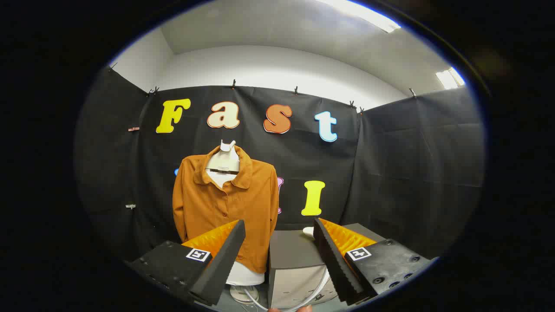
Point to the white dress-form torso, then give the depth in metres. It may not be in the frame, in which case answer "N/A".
(223, 162), 0.523 m
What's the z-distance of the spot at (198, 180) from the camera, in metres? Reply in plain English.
I'd say 0.475 m.
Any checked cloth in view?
no
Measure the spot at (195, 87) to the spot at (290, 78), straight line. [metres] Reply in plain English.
It comes to 0.843 m.
